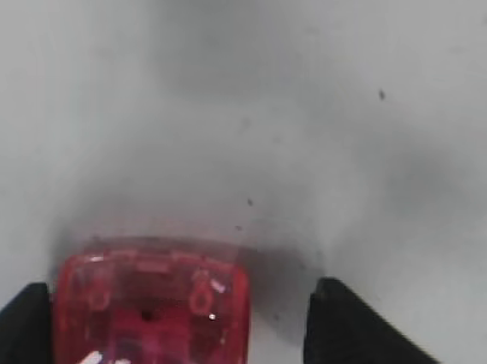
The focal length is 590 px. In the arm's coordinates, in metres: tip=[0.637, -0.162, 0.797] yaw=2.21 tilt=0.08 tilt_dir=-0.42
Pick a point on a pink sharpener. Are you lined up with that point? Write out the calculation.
Pink sharpener: pixel (152, 344)
Spot straight below the gripper: (177, 298)
Offset right in the picture ≈ -0.004 m
Offset up in the picture ≈ 0.000 m
Picture right, in the arm's axes = (cos(yaw), sin(yaw)) = (cos(2.21), sin(2.21)) = (-0.597, 0.803)
Picture up, in the arm's axes = (-sin(yaw), cos(yaw)) = (-0.803, -0.597)
Move = offset right × picture right + offset up × picture up = -0.004 × (-0.597, 0.803) + 0.000 × (-0.803, -0.597) = (0.002, -0.003) m
Goal = tip + move = (0.637, -0.162) + (0.002, -0.003) = (0.639, -0.165) m
Distance to move = √(0.002² + (-0.003)²) = 0.004 m
Lined up (within 0.02 m)? 0.004 < 0.02, so yes
